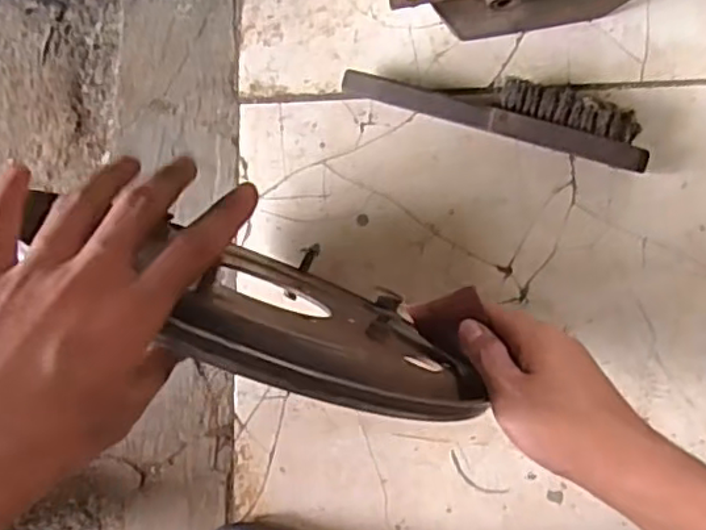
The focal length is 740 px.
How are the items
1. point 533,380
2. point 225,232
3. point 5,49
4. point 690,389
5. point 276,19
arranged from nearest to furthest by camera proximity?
1. point 225,232
2. point 533,380
3. point 690,389
4. point 276,19
5. point 5,49

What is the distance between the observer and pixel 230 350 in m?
0.311

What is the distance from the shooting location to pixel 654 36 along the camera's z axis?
573 millimetres

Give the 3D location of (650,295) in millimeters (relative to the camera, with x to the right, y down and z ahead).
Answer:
(230, 23, 563)

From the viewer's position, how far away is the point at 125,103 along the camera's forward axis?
676mm

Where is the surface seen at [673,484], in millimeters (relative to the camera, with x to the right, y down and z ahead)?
(145, 99, 328)

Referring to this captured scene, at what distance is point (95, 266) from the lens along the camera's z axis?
11.47 inches

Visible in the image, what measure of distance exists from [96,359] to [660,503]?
0.248 metres

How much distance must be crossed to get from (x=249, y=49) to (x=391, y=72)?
12.8cm

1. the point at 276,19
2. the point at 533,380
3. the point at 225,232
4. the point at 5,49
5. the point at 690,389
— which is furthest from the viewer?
the point at 5,49

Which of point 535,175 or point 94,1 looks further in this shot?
point 94,1

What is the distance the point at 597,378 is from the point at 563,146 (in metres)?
0.234

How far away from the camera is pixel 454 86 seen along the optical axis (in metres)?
0.606

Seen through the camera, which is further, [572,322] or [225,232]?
[572,322]

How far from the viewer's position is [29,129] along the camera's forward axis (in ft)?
2.275

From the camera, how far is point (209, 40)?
2.162 ft

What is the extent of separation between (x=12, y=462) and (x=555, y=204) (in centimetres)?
44.7

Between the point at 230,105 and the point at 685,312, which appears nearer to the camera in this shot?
the point at 685,312

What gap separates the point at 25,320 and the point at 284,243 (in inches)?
14.04

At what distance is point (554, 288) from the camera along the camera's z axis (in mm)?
580

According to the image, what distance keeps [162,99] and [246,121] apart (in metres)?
0.085

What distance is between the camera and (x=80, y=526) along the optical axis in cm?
66.3

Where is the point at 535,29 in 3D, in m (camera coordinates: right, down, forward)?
(0.144, -0.184, 0.577)
